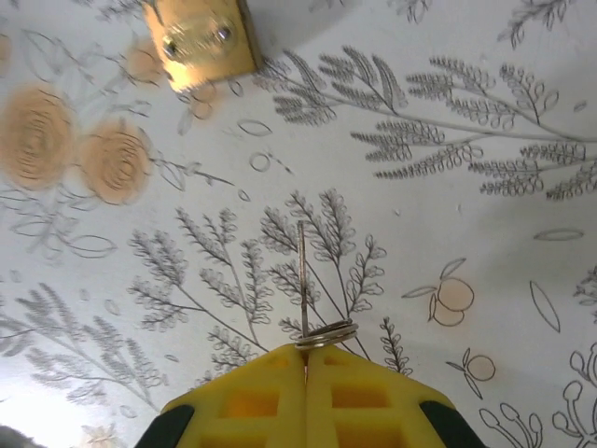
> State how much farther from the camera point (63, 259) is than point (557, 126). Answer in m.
about 0.043m
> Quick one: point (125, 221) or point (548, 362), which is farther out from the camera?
point (125, 221)
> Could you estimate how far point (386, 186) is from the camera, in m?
about 0.104m
